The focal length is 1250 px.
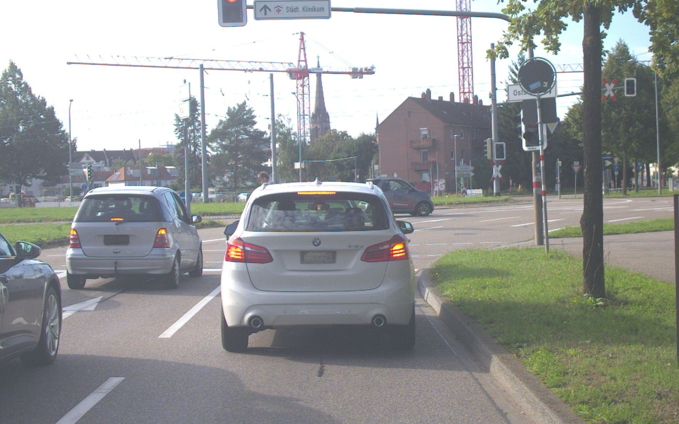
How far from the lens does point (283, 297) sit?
1087 cm

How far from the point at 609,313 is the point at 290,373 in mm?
3853

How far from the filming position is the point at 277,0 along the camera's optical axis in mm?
28428

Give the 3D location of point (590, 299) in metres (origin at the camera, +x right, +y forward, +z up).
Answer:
(2.64, 13.18, -0.92)

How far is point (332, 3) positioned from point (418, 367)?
18.9 m

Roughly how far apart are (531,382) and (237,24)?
66.7 feet

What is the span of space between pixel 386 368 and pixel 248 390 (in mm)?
1700

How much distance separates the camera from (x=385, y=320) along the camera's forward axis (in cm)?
1091

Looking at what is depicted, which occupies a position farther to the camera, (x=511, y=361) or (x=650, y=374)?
(x=511, y=361)

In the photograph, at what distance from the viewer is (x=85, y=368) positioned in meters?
10.7

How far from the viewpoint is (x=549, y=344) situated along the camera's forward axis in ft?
34.3

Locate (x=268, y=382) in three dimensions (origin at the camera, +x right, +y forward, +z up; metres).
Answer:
(-0.56, 9.94, -1.34)

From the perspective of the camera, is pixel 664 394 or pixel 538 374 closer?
pixel 664 394

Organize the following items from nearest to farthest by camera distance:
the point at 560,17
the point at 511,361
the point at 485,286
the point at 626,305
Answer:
the point at 511,361 < the point at 626,305 < the point at 560,17 < the point at 485,286

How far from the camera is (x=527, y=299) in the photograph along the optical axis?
47.4 ft

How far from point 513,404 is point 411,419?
3.25 ft

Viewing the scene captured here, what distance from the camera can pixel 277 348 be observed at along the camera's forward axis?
447 inches

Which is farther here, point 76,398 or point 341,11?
point 341,11

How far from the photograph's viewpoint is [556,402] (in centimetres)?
802

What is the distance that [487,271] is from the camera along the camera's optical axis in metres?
18.8

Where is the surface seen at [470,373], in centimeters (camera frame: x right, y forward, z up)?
(109, 1050, -134)

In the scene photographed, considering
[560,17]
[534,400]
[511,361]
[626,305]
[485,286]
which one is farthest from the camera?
[485,286]

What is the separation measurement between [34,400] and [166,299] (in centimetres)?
818
